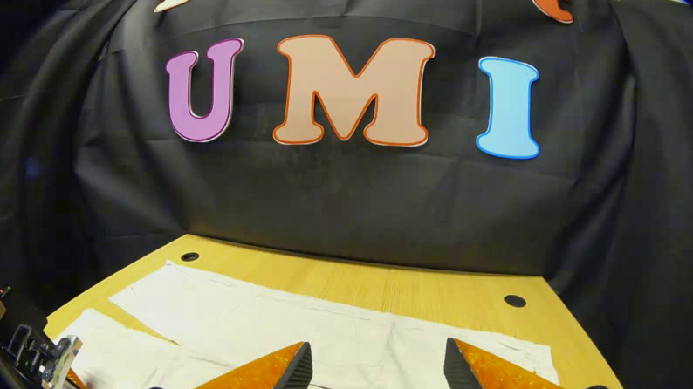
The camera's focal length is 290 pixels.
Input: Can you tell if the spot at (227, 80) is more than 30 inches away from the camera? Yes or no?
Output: No
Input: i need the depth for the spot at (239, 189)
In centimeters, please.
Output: 67 centimeters
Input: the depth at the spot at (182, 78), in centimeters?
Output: 60 centimeters
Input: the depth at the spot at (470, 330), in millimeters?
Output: 398 millimeters
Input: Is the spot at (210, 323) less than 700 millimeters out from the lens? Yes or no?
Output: Yes
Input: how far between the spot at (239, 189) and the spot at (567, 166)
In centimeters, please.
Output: 83 centimeters
